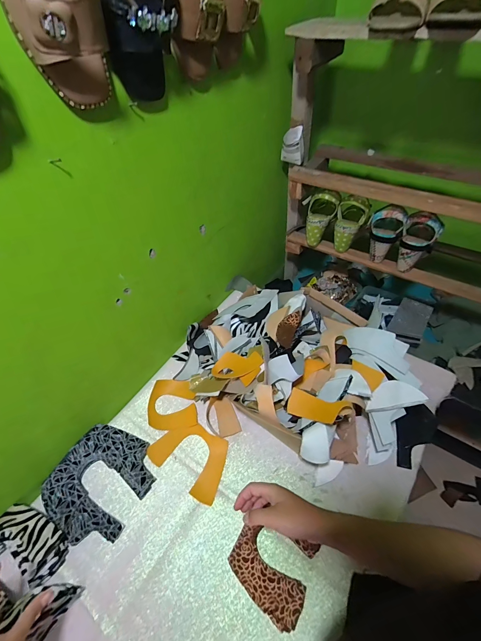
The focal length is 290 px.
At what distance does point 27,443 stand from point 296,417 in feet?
1.725

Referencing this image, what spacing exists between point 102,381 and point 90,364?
0.203 feet

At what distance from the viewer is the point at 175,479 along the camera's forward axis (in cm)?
59.5

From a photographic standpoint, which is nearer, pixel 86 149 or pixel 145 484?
pixel 86 149

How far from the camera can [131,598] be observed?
0.485m

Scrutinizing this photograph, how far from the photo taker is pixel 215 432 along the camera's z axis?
2.112 ft

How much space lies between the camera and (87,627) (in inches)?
18.51

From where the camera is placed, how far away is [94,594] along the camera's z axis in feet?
1.612

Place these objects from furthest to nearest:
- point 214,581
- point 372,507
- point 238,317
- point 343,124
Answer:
1. point 343,124
2. point 238,317
3. point 372,507
4. point 214,581

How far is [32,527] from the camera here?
0.524 meters

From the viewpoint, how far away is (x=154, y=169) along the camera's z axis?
0.508 m

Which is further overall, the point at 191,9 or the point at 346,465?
the point at 346,465

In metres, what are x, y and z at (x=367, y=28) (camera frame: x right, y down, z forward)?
(0.225, -0.517, 0.509)

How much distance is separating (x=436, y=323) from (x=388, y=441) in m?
0.547

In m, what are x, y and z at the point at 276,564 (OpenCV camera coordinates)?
(0.063, 0.429, 0.506)

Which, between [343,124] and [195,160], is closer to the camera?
[195,160]

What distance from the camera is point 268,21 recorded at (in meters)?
0.594

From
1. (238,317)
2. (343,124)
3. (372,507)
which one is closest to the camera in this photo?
(372,507)

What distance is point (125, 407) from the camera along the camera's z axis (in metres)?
0.693

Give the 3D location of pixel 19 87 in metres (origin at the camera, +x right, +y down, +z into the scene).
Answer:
(-0.242, -0.255, 0.315)

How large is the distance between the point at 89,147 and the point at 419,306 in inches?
37.09

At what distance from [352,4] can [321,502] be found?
1185mm

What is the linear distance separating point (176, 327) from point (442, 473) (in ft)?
4.249
